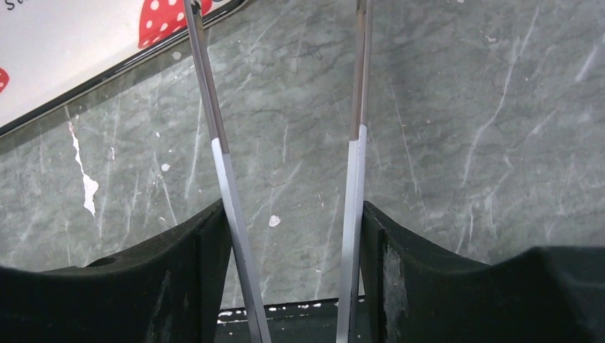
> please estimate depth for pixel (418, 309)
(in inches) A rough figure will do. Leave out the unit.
3
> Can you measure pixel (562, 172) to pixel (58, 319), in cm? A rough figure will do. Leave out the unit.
28
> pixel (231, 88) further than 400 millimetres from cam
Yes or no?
no
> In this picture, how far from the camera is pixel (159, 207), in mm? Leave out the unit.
275
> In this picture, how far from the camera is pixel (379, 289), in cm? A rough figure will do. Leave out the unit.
10
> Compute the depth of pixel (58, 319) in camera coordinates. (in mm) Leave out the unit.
50
